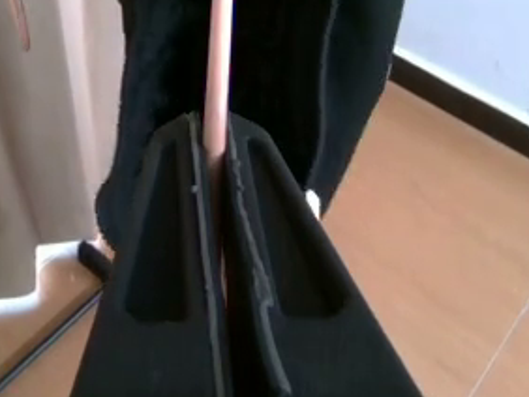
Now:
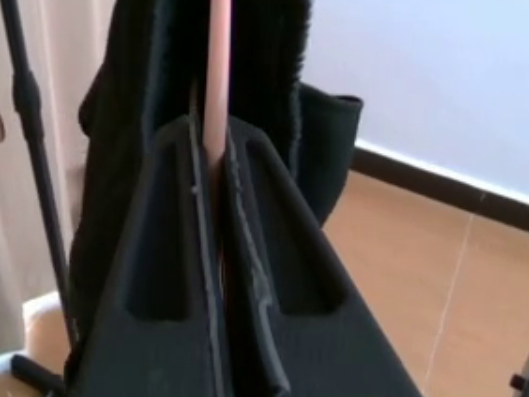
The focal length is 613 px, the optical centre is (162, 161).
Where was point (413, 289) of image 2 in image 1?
[505, 261]
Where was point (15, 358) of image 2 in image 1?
[83, 245]
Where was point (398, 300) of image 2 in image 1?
[485, 270]
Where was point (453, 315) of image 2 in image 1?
out of view
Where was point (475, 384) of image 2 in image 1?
out of view
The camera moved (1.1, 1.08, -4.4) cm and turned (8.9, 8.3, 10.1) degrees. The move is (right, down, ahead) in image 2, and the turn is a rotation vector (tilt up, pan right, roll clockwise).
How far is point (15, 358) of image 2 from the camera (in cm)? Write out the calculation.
Same point in image 1: (83, 245)
Lens distortion: small
Corrected for the turn = (83, 245) rotated by (-8.9, -8.3, -10.1) degrees = (12, 370)
Parallax in y = 370 - 358 = 12 px
Pixels from centre = 370 - 161 = 209 px
Depth = (focal length · move down - pixels from centre · move ahead) / parallax = (613 · 1.08 - 209 · (-4.4)) / 12 = (662.04 - (-919.6)) / 12 = 1581.64 / 12 = 131.8 cm
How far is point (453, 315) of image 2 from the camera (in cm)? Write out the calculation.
Same point in image 1: out of view, so can't triangulate
Estimated depth ≈ 138.4 cm
